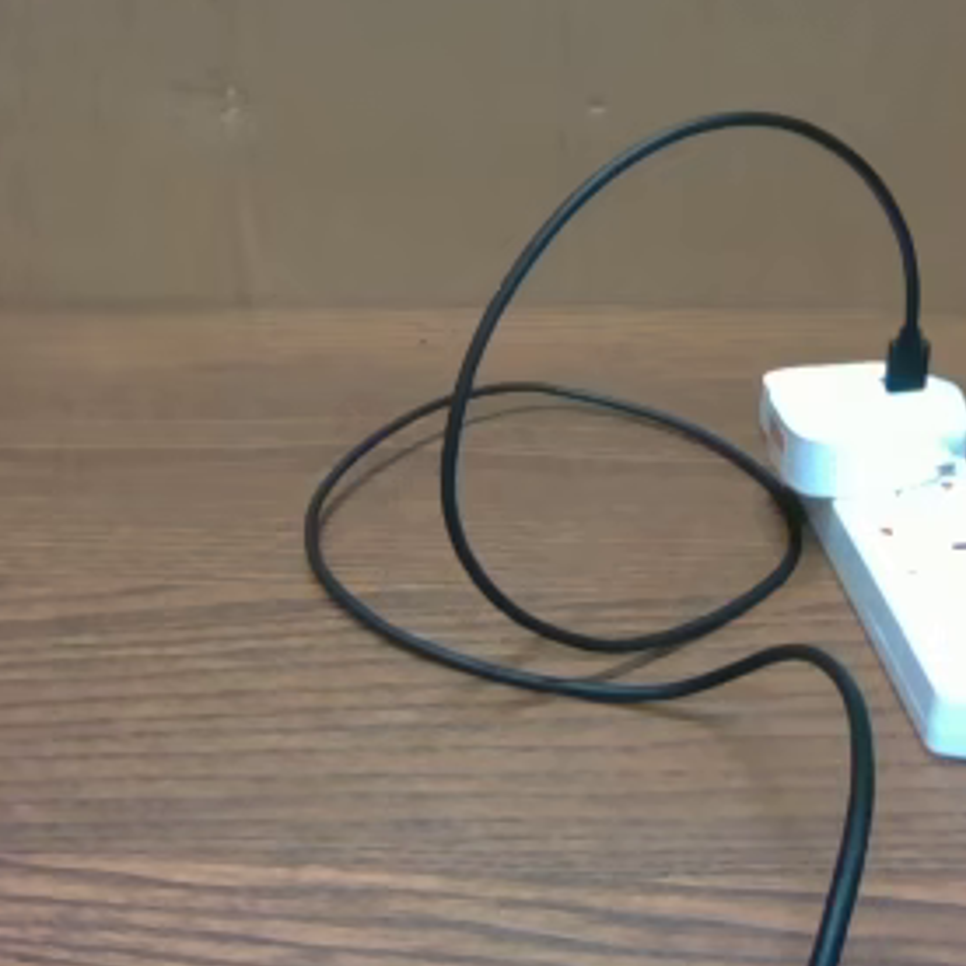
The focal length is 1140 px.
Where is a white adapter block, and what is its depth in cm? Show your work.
Location: (862, 435)
Opposite edges: (864, 365), (864, 491)
Size in pixels = 491 - 365 = 126 px
Real size ≈ 4.7 cm
Distance = focal length · real size / size in pixels = 1140 · 4.7 / 126 = 42.5 cm
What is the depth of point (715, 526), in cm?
43.6
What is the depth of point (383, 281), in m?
0.627
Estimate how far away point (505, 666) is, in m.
0.369
